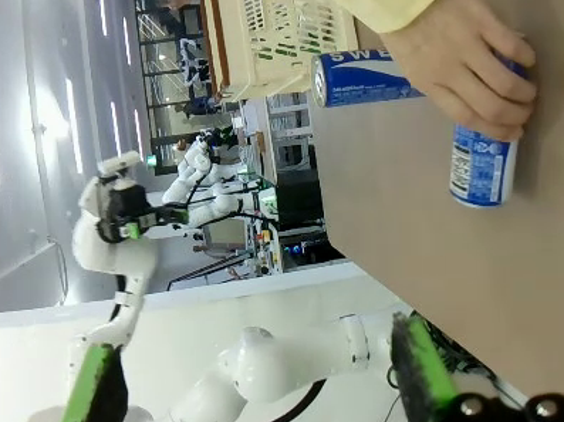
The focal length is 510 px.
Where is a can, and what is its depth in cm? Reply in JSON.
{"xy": [353, 77], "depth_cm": 45.8}
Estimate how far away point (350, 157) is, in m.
0.875
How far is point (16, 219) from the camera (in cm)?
334.9
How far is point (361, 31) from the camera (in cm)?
69.6
